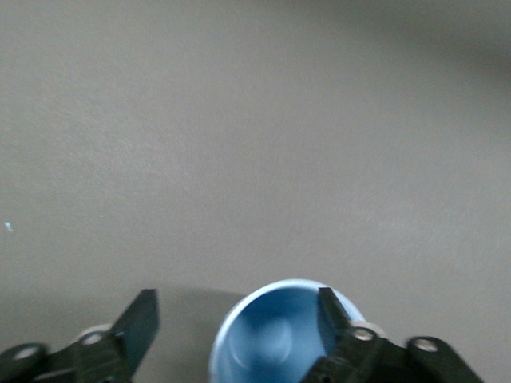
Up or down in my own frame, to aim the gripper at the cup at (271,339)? down
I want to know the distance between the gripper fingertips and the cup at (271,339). 0.090 meters
